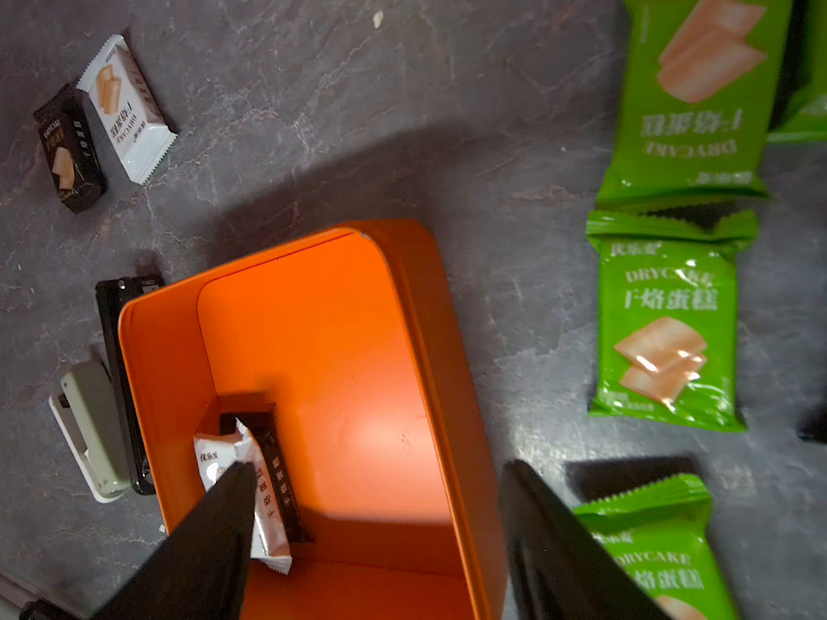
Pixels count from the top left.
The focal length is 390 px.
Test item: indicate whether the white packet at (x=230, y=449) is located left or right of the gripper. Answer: left
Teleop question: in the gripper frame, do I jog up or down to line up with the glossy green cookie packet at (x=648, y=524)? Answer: down
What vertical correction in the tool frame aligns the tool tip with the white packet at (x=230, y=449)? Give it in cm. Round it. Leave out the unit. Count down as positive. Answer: 11
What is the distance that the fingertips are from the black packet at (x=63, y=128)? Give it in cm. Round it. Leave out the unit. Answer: 36
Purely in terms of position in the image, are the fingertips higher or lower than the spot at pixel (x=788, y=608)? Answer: higher
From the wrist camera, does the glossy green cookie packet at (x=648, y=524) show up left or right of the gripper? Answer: right
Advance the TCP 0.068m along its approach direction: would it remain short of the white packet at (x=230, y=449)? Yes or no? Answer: yes
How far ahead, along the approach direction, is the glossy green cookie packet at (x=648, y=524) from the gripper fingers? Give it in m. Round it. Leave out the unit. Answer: 0.04
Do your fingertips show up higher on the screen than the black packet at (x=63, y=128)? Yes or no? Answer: no
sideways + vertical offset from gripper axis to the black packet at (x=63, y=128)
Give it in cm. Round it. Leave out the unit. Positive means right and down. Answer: (-25, -4)
